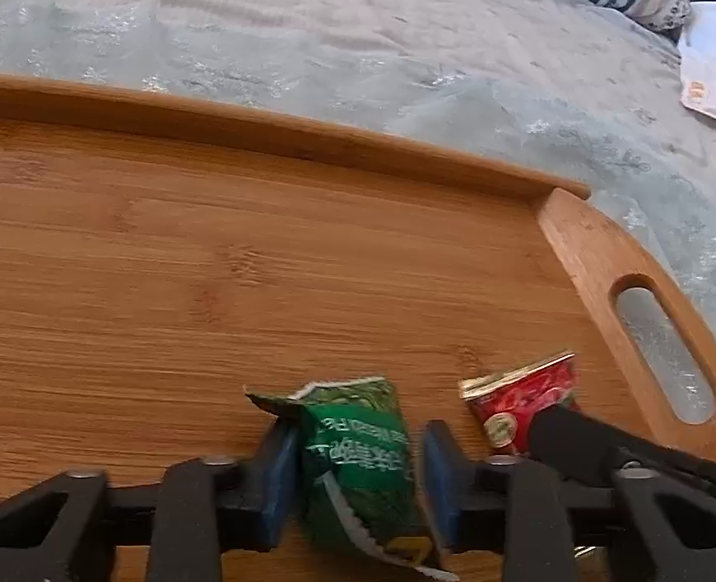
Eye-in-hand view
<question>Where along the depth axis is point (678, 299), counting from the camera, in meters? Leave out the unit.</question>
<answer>0.259</answer>
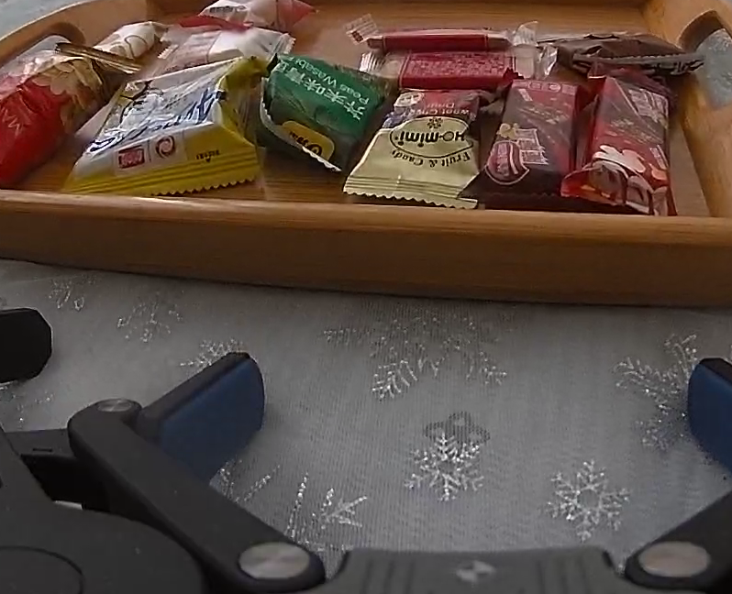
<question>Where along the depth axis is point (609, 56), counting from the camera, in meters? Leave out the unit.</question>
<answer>0.238</answer>
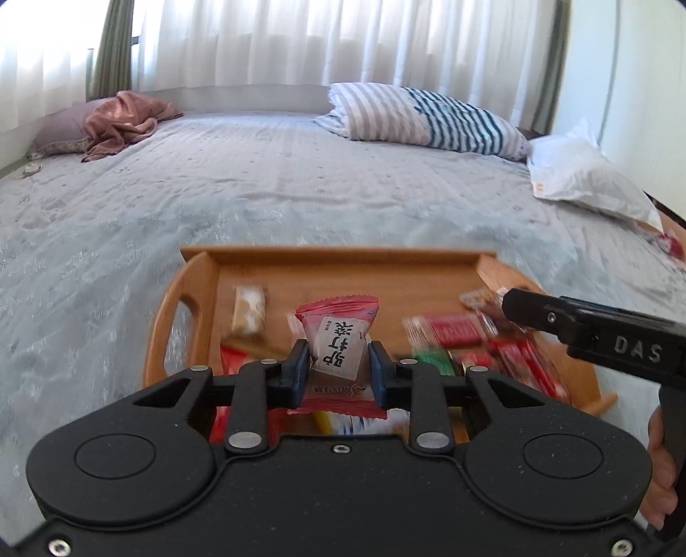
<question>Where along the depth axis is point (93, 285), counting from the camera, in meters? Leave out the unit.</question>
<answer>0.244</answer>
